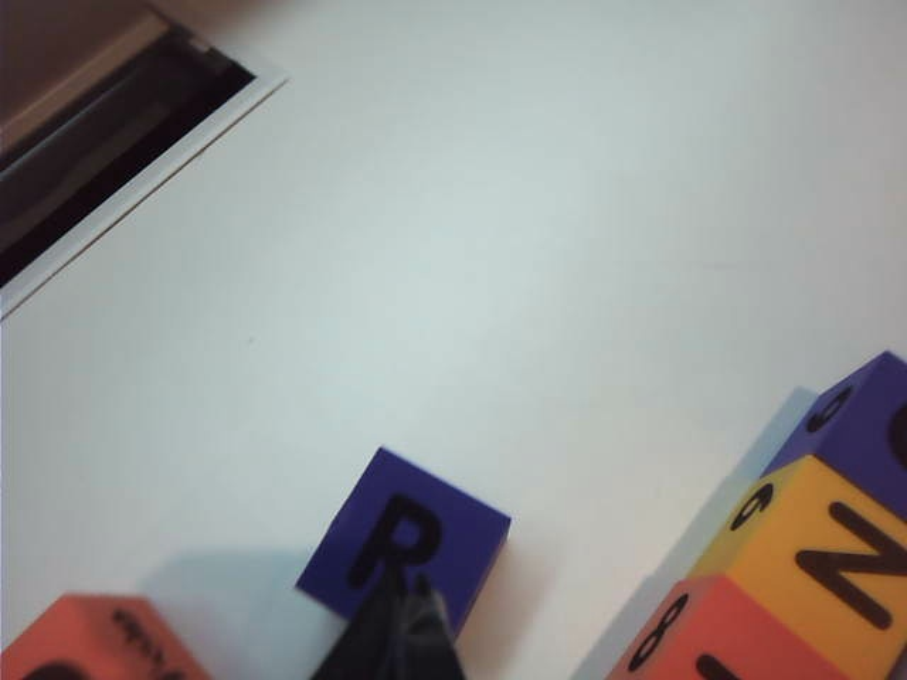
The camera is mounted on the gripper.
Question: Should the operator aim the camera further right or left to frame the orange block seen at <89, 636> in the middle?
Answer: Left

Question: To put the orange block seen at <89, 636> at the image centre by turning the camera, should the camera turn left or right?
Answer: Left

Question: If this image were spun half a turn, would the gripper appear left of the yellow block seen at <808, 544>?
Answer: No

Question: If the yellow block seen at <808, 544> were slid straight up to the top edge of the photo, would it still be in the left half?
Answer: No

